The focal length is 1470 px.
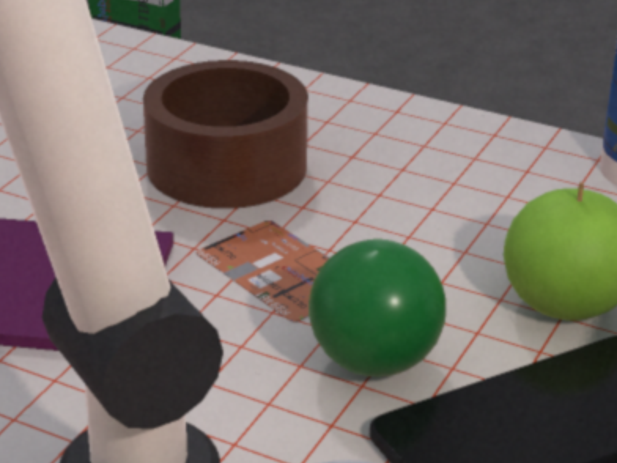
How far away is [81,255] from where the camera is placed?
53.0cm

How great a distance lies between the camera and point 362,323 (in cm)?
68.1

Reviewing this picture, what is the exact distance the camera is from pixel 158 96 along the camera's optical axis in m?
0.866

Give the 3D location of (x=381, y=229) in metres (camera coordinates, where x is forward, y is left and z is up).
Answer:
(0.836, -0.041, 0.001)

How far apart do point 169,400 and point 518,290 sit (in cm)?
24.6

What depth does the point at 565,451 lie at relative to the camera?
66.5 cm

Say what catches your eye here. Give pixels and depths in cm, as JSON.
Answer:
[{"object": "phone", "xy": [540, 425], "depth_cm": 68.0}, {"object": "card", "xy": [269, 266], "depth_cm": 80.0}]

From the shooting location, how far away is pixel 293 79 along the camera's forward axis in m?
0.887

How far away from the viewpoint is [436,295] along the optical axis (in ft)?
2.281

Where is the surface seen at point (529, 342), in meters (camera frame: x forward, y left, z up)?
(0.748, -0.112, -0.056)

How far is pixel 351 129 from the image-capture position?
0.935m

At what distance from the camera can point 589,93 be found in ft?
8.890
